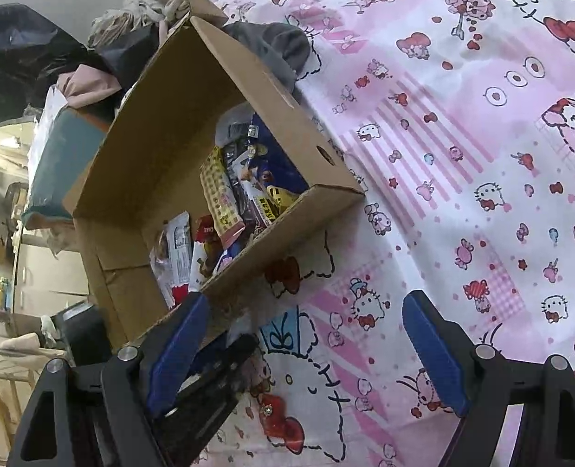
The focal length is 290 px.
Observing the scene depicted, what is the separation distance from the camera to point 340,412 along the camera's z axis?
0.185 meters

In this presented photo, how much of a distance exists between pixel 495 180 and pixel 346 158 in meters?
0.118

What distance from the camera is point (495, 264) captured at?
0.444 ft

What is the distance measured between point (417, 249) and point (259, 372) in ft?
0.587

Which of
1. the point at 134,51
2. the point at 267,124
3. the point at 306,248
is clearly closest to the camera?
the point at 267,124

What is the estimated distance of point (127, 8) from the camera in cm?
76.2

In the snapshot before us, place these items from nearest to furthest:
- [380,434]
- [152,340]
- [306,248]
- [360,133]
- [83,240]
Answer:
[152,340]
[380,434]
[360,133]
[306,248]
[83,240]

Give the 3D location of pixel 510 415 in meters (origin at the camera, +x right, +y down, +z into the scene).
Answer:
(0.132, 0.115, 0.107)

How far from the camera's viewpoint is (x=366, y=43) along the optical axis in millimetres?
211

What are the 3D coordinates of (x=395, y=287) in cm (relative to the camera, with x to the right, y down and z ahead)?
(7.2, 3.7, 18.0)

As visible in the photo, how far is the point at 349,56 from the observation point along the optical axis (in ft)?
0.729

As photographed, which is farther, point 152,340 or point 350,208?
point 350,208

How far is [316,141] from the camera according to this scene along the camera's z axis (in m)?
0.186

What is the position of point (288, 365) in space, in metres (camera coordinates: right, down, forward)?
(0.000, 0.113, 0.226)

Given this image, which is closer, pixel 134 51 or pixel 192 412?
pixel 192 412

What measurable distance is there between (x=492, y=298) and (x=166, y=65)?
299mm

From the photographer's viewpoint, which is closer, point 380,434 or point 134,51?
point 380,434

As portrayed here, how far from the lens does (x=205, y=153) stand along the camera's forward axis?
0.294m

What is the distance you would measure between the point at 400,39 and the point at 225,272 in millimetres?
230

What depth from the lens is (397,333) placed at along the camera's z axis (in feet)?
0.563

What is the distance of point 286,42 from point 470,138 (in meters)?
0.213

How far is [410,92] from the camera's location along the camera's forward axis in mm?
183

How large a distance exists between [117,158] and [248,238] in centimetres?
17.9
